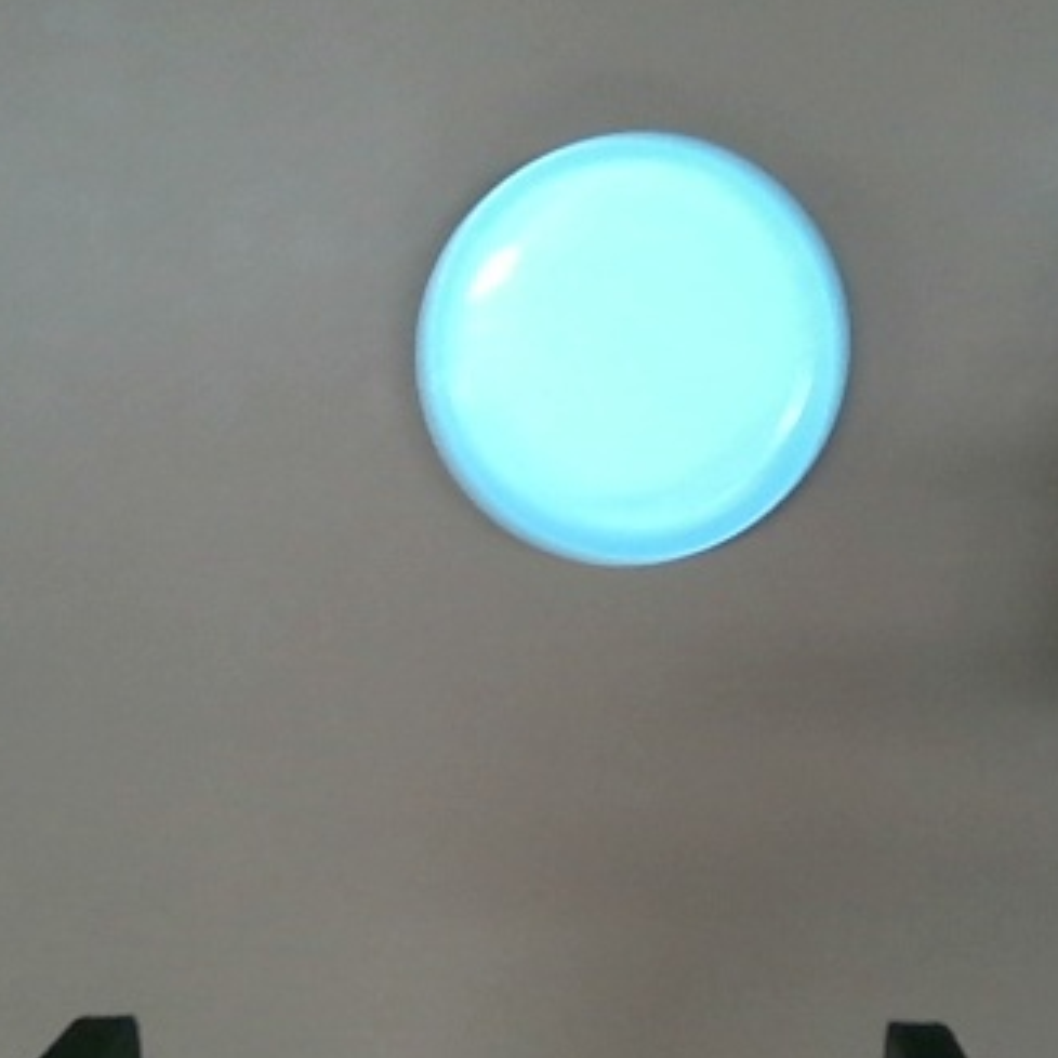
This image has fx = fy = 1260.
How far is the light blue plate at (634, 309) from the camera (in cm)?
54.9
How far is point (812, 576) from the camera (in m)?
0.596
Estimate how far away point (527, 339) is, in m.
0.563
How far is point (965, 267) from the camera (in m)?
0.563
